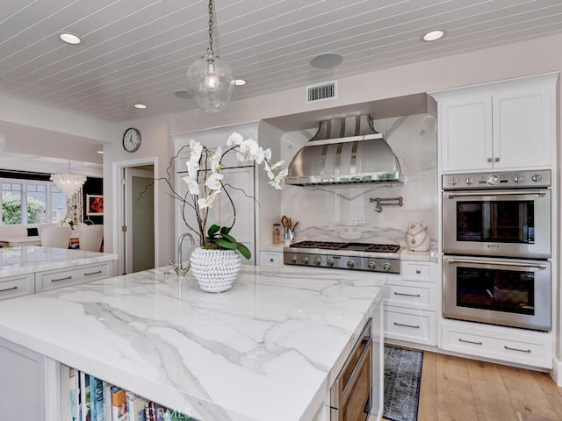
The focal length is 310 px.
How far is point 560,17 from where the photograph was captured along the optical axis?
2.07 m

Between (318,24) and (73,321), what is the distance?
221cm

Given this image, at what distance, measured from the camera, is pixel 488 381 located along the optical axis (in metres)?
2.32

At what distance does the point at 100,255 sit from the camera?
2805 millimetres

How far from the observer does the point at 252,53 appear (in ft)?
8.36

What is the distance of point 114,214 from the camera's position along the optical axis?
4629 mm

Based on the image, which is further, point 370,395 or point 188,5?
point 188,5

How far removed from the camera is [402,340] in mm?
2920

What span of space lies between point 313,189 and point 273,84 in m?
1.34

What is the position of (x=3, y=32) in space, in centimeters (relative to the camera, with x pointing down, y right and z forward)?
(-126, -198, 223)

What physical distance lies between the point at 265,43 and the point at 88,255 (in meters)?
2.36

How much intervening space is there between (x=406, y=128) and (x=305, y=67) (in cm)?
135

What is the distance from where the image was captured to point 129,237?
188 inches

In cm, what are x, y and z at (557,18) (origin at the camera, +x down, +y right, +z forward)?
(-128, 184, 209)

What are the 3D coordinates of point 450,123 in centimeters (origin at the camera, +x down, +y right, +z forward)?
(-74, 144, 266)

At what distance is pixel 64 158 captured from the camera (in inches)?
273

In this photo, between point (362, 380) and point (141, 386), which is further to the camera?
point (362, 380)

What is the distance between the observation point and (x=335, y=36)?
229 cm

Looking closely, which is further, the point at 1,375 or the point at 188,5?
the point at 188,5

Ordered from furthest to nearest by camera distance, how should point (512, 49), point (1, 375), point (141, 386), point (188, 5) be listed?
point (512, 49) → point (188, 5) → point (1, 375) → point (141, 386)

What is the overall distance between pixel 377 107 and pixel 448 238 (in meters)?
1.40

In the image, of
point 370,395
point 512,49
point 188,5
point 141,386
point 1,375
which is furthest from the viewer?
point 512,49

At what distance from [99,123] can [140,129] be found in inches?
25.9
